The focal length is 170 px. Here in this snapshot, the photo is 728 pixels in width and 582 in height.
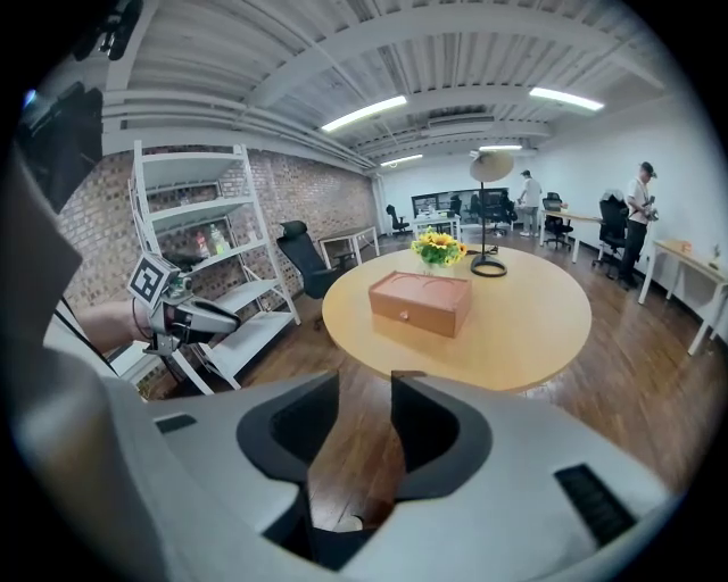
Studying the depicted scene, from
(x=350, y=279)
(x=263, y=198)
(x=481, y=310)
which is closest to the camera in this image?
(x=481, y=310)

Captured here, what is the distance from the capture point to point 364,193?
499.5 cm

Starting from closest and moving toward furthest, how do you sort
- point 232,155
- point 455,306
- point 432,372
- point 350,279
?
point 432,372 < point 455,306 < point 350,279 < point 232,155

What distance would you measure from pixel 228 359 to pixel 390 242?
15.218 feet

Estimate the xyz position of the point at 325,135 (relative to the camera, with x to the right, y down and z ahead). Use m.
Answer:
(-0.747, -2.935, 2.621)

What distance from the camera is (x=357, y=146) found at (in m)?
3.590

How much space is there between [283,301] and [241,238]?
1.048 metres

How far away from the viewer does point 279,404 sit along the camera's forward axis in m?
0.062

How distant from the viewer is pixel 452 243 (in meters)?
0.497

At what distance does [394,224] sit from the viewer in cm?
526.0

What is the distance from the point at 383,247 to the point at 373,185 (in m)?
2.554

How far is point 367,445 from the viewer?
2.242ft

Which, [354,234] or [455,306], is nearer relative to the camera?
[455,306]

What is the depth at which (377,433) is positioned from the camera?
73.5cm

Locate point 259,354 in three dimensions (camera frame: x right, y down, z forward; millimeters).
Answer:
(-1058, 673, 1512)

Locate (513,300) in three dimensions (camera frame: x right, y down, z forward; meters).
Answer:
(0.414, 0.036, 0.388)

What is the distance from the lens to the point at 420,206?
4977 mm

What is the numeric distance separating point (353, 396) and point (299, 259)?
1.250 meters

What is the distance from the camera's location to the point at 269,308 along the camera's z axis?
1.906m

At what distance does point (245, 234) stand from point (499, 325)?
2.466 metres

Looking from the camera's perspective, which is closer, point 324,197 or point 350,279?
point 350,279

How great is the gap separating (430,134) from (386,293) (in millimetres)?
4439

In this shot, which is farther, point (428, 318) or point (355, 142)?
point (355, 142)
